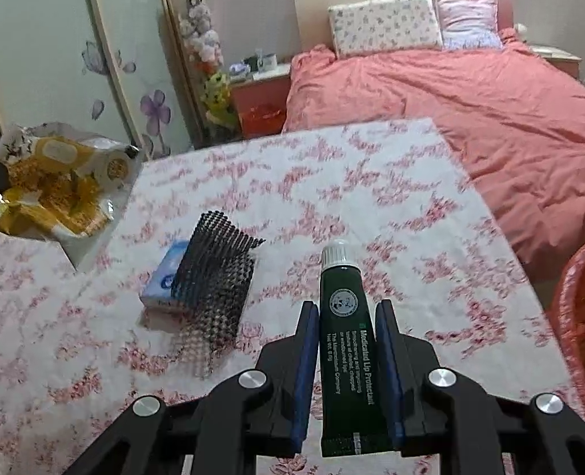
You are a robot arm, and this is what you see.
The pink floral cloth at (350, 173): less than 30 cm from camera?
No
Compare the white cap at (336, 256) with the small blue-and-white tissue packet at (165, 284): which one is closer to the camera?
The white cap
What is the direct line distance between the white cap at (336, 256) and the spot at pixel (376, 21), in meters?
~2.072 m
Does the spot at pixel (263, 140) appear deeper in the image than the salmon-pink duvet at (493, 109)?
No
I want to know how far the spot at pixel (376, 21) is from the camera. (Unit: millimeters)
~1721 mm
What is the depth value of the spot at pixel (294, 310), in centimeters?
~25.4 cm
